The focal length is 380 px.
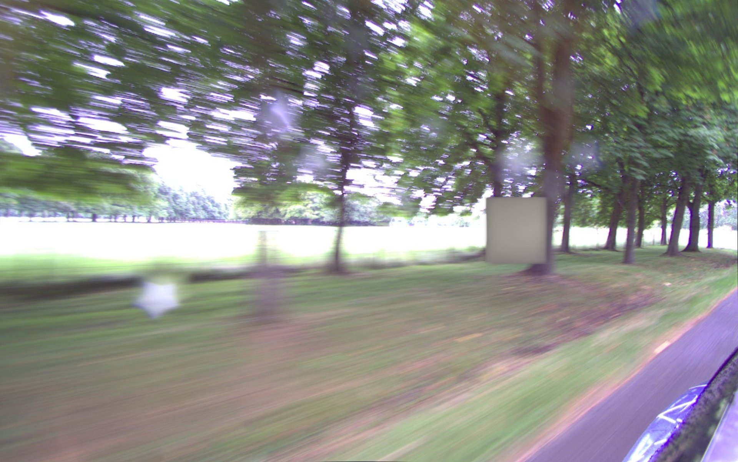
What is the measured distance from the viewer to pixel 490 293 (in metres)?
9.21

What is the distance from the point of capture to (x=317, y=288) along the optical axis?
9419 mm

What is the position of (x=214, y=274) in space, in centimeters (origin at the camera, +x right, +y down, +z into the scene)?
(-411, 126, 1046)

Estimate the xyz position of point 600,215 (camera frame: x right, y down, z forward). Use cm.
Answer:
(2059, -90, 3318)

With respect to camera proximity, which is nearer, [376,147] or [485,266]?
[376,147]

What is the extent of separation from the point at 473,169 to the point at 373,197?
8947mm

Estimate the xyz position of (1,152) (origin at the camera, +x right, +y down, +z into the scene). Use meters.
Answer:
(-9.08, -1.79, 9.56)

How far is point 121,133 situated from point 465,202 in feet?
62.6

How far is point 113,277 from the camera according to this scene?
903 centimetres

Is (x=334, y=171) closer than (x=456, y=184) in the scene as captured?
Yes

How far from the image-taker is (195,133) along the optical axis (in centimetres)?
1186

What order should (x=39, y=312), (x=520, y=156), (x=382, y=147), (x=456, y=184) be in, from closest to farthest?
1. (x=39, y=312)
2. (x=382, y=147)
3. (x=456, y=184)
4. (x=520, y=156)

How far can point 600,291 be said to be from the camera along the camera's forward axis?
1077 centimetres

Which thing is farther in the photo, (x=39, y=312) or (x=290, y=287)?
(x=290, y=287)

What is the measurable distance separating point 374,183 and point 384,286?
7.86 meters

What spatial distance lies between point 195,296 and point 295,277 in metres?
3.15

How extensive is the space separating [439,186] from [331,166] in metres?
7.73

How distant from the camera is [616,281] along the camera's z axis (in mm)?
12232

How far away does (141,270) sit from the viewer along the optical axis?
31.2ft

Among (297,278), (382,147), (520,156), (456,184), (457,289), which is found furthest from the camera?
(520,156)

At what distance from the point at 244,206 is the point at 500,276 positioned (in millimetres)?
8546

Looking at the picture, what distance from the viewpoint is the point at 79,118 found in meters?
7.92

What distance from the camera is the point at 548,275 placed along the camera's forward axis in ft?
38.5
